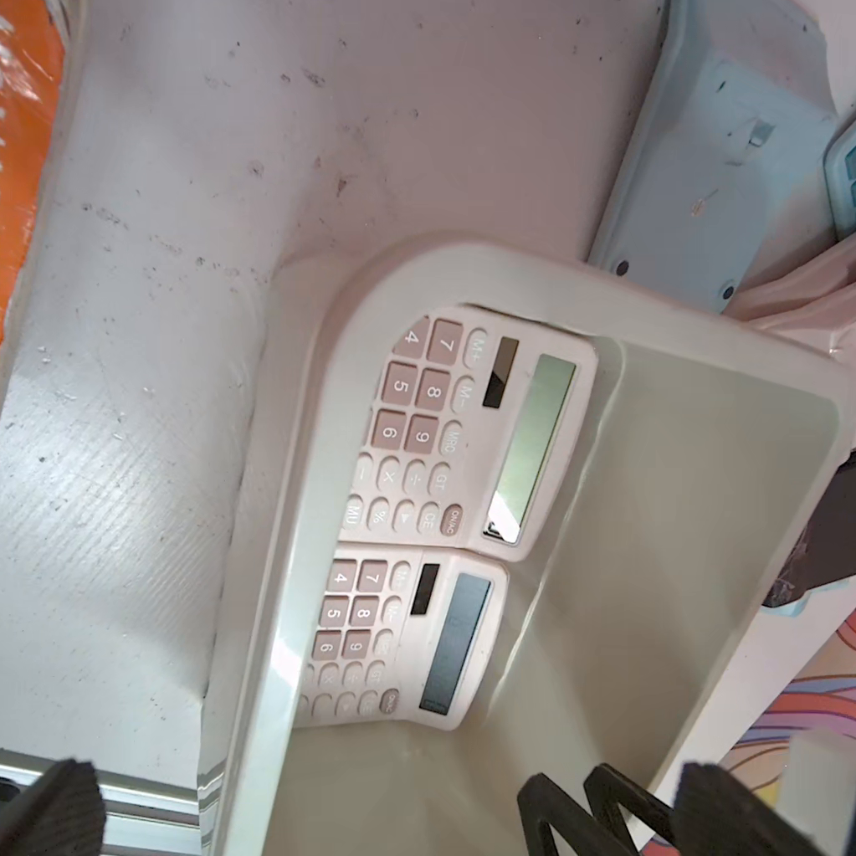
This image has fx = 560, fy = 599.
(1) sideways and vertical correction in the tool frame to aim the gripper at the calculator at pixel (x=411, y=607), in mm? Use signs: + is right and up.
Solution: (-4, -121)
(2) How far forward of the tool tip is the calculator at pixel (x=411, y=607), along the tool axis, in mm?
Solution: 197
